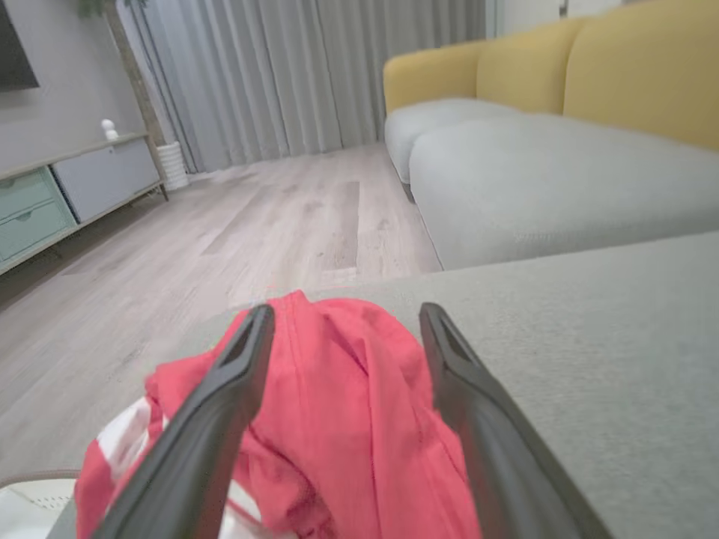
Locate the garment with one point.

345,420

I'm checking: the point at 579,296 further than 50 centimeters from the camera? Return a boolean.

False

